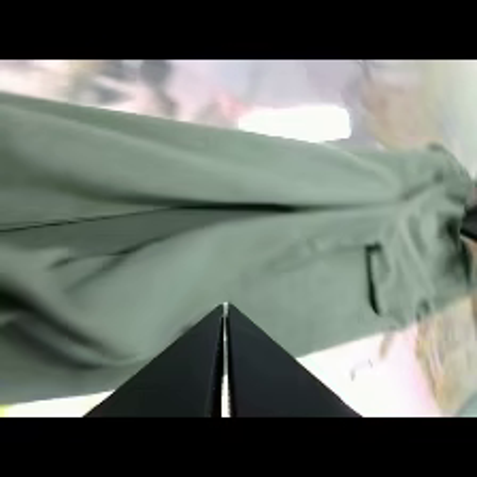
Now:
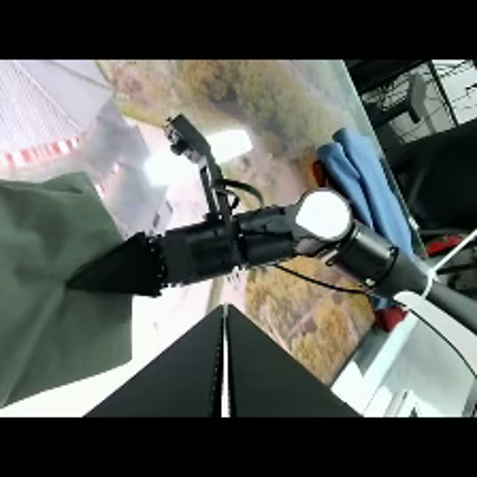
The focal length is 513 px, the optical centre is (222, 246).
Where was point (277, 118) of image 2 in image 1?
out of view
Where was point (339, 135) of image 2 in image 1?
out of view
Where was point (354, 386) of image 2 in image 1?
out of view
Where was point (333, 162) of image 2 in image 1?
out of view
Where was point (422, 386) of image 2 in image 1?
out of view
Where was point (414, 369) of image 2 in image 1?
out of view
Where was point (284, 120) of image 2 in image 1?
out of view
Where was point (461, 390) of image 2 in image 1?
out of view
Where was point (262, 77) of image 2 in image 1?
out of view
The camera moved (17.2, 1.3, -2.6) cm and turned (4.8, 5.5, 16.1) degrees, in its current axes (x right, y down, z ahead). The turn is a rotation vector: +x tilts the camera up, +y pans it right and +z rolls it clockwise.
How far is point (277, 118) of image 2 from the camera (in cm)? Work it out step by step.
Match in image 1: out of view, so can't triangulate
Estimated depth: about 82.8 cm
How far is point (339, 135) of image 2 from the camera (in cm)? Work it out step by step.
Match in image 1: out of view, so can't triangulate
Estimated depth: about 90.2 cm
